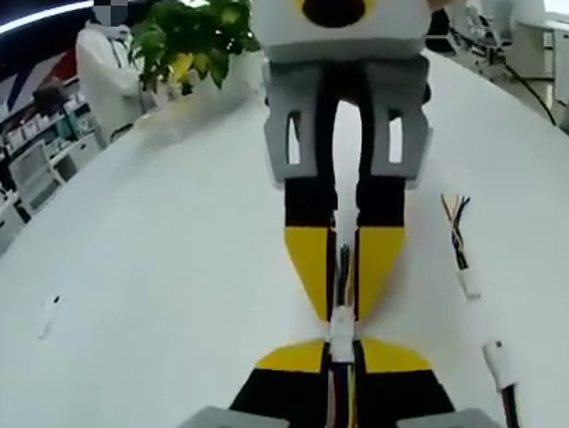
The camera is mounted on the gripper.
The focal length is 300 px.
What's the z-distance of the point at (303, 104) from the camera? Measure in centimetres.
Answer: 13.4 cm
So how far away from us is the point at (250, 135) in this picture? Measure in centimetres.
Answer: 45.5 cm
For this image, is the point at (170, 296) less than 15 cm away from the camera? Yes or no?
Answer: no
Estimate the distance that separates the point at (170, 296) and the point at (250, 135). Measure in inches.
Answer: 12.1 in
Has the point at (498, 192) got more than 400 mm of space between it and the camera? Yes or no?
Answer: no
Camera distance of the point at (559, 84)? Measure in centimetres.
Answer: 170.6 cm
